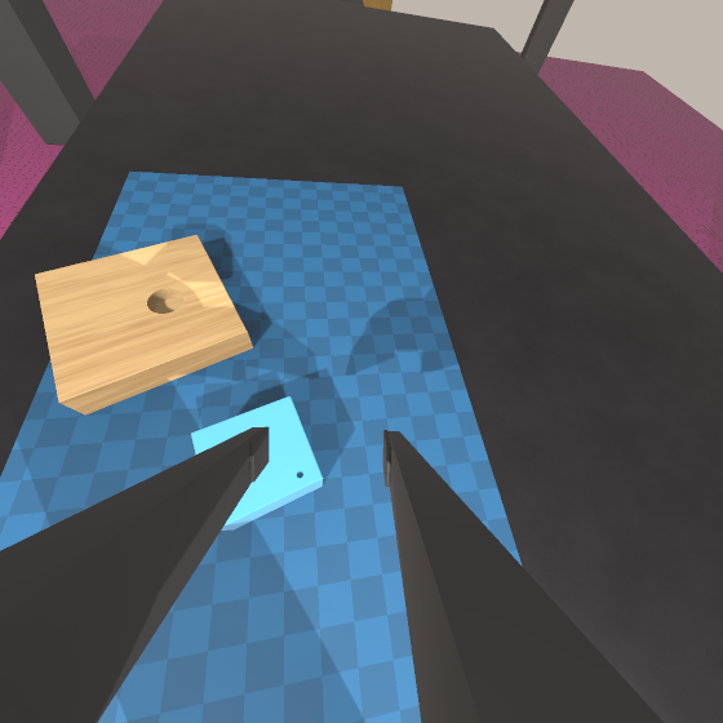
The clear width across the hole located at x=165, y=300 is 2.8 centimetres.
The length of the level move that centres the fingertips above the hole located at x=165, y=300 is 19.6 centimetres.
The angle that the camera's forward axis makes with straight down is 30 deg.
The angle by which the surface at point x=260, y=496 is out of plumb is 90 deg.
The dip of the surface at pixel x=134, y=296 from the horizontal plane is 0 deg.
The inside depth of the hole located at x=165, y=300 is 1.2 centimetres.
